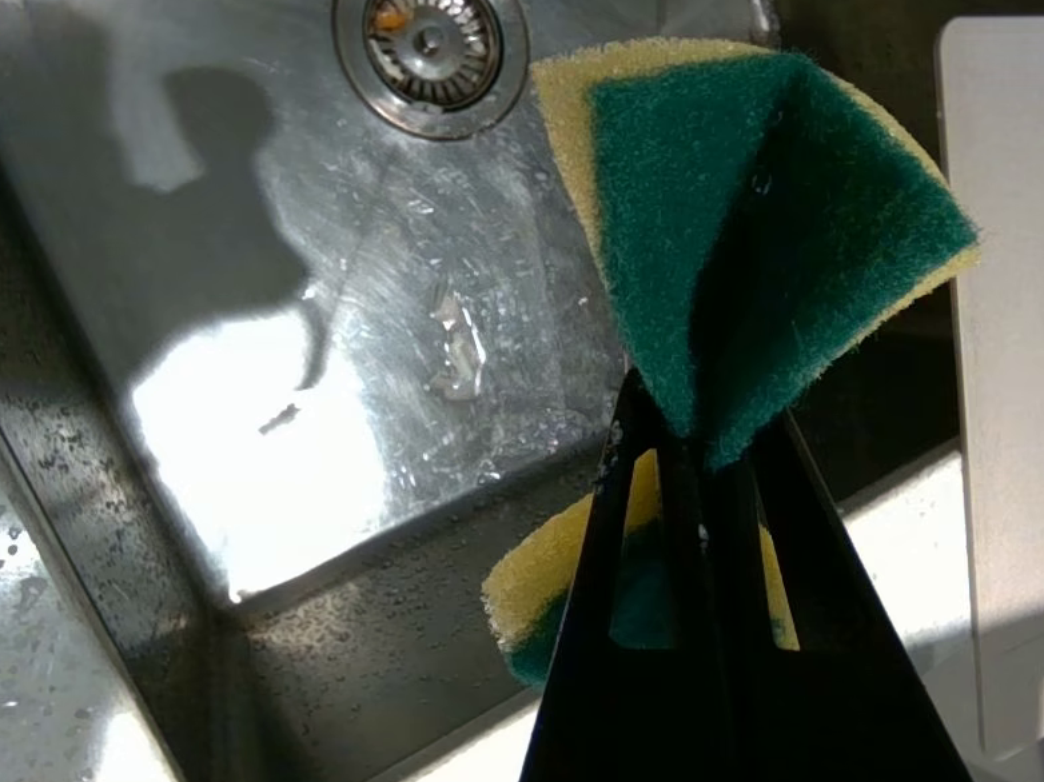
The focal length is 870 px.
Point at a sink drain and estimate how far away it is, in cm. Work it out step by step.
Pixel: (431, 38)
Edge pixels: (335, 35), (526, 35)
Apparent span = 526 − 335 = 191 px
Physical span ≈ 11.3 cm
Distance = focal length × physical span ÷ apparent span = 870 × 11.3 ÷ 191 = 51.5 cm
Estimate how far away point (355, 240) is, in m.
0.50
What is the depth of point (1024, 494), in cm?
46.3
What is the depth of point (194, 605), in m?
0.45
